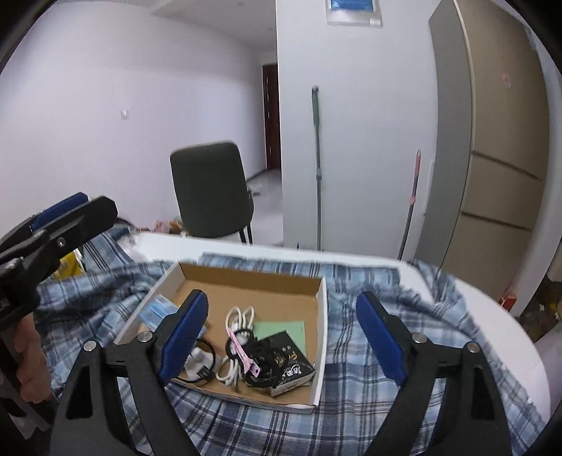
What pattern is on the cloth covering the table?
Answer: Plaid checks
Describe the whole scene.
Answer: Black gripper fingers reach over a table draped in blue and white fabric, where an open cardboard box holds several small items, including a coiled white cable. Behind the table are a dark chair, white walls and grey panels.
In this picture, how far from the camera is the point at 288,365? Roughly is fine. Write numbers in words.
Answer: nineteen centimetres
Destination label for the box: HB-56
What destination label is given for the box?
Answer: The destination label for the box is HB-56.
How far does the shallow cardboard box at 253,281 lie from the point of view of this shot? Roughly is fine. Write numbers in words.
Answer: thirty-two centimetres
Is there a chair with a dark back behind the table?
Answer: Yes, a chair with a dark back stands behind the table.
